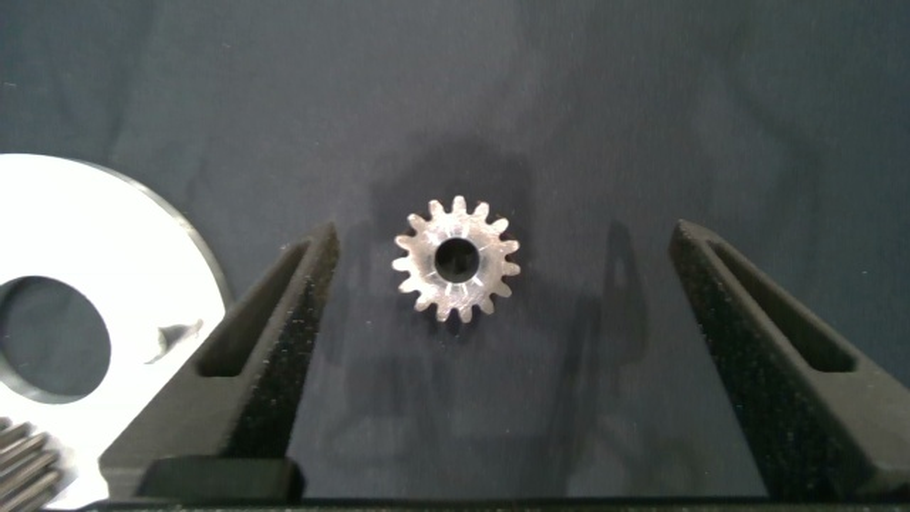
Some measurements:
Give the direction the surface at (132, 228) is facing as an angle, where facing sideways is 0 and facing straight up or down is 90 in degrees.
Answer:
89 degrees
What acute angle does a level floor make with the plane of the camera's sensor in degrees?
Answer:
8 degrees
